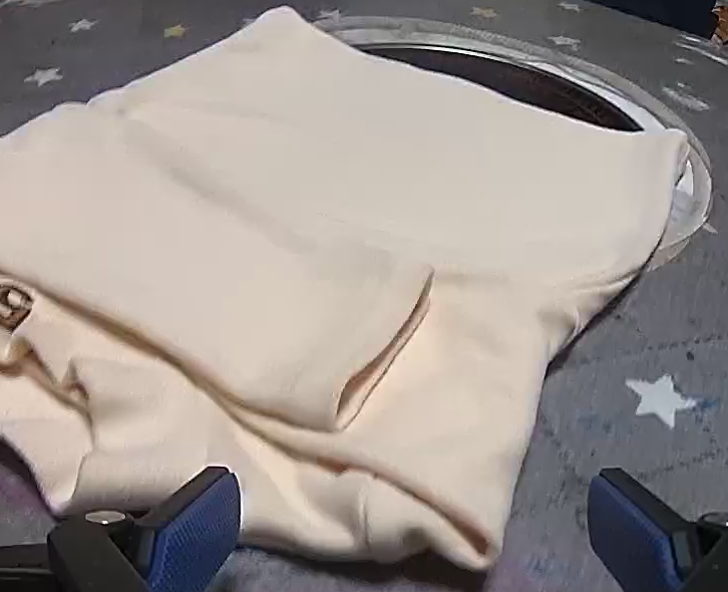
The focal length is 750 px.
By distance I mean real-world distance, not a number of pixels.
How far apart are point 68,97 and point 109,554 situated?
36.9 cm

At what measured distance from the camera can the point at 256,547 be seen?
188 millimetres

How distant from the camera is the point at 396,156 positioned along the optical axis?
35.6 centimetres

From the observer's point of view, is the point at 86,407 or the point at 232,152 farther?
the point at 232,152

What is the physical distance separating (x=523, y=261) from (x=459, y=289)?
54mm

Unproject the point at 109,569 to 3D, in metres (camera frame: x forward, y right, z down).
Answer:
(0.081, -0.031, 0.032)

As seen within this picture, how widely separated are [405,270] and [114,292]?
0.098 metres

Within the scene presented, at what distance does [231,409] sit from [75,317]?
66 mm

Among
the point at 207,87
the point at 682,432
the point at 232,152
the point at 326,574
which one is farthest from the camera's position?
the point at 207,87

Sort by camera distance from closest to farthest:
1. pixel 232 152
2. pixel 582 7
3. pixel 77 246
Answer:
pixel 77 246 → pixel 232 152 → pixel 582 7

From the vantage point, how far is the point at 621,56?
1.729ft

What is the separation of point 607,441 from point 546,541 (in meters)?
0.046

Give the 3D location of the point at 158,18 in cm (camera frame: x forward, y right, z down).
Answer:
(51.1, -15.4, -20.4)

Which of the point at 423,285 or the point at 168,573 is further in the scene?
the point at 423,285

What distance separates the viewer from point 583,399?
23.9cm

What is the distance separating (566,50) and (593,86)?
6.2 centimetres

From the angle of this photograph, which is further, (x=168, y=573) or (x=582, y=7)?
(x=582, y=7)

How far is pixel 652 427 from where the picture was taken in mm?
230

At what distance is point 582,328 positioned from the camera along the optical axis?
25.9 cm

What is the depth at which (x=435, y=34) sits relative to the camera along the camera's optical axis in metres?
0.525

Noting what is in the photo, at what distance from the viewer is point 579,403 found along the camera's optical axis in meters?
0.238

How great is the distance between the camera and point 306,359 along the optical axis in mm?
221

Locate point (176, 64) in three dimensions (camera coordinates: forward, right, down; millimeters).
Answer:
(411, -110, -134)
